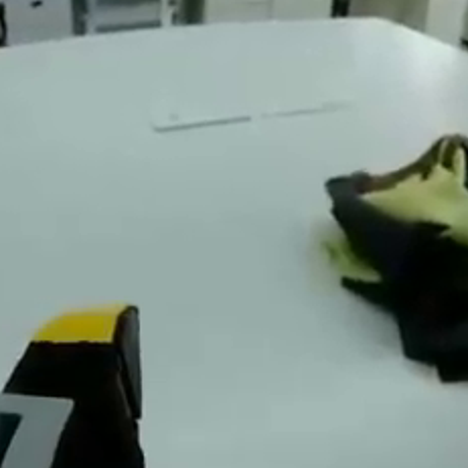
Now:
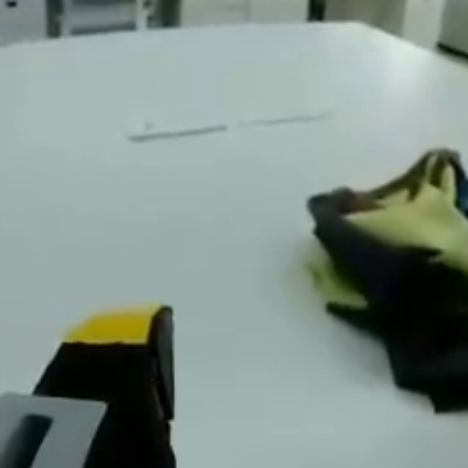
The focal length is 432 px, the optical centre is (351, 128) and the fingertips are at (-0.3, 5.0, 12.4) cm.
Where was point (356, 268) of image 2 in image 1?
[371, 246]
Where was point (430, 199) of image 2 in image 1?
[441, 180]
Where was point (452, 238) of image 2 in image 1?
[460, 214]
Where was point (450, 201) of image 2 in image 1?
[460, 182]
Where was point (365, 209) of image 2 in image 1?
[380, 189]
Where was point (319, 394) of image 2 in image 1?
[330, 364]
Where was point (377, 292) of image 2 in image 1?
[391, 268]
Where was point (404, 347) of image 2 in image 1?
[414, 320]
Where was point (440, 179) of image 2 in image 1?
[451, 161]
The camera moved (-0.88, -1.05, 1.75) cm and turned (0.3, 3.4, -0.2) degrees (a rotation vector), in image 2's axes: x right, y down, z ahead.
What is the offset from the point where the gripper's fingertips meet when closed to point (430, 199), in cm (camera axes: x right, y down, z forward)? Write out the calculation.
Match in image 1: (441, 180)
Lens distortion: small
With the camera's turn undone = (441, 180) rotated by (-0.3, -3.4, 0.2) degrees = (414, 182)
Disparity in y = 182 - 199 = -17 px
Pixels from centre = 182 - 128 = 54 px
Depth = (focal length * move down - pixels from centre * move ahead) / disparity = (432 * (-1.05) - 54 * 1.75) / (-17) = (-453.6 - 94.5) / (-17) = -548.1 / (-17) = 32.2 cm
Right of the camera ~ 6.0 cm
Down from the camera ~ 5.4 cm
Offset = (right, down, depth) - fingertips = (6.0, 5.4, 32.2) - (-0.3, 5.0, 12.4) = (6.3, 0.4, 19.8) cm
Between the fingers? no
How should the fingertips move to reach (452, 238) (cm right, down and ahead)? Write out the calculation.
Match in image 1: (460, 214)
Lens distortion: small
With the camera's turn undone = (460, 214) rotated by (-0.3, -3.4, 0.2) degrees = (433, 216)
Disparity in y = 216 - 238 = -22 px
Pixels from centre = 216 - 128 = 88 px
Depth = (focal length * move down - pixels from centre * move ahead) / disparity = (432 * (-1.05) - 88 * 1.75) / (-22) = (-453.6 - 154) / (-22) = -607.6 / (-22) = 27.6 cm
Right of the camera ~ 6.7 cm
Down from the camera ~ 7.3 cm
Offset = (right, down, depth) - fingertips = (6.7, 7.3, 27.6) - (-0.3, 5.0, 12.4) = (7.0, 2.3, 15.2) cm
Between the fingers? no
